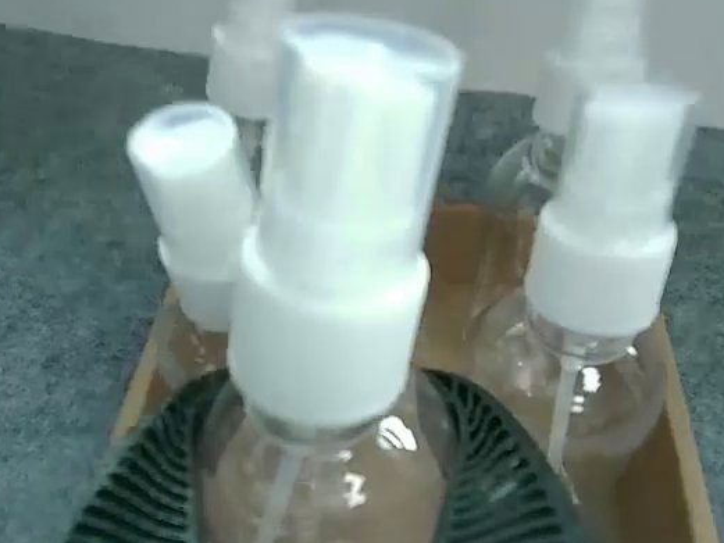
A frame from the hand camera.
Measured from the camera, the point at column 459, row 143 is 307 mm away.
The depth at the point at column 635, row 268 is 102 mm.
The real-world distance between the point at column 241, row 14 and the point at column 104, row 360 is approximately 149 mm.
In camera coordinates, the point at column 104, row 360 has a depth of 237 mm.
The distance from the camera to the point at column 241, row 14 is 143 mm.
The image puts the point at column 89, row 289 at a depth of 259 mm.
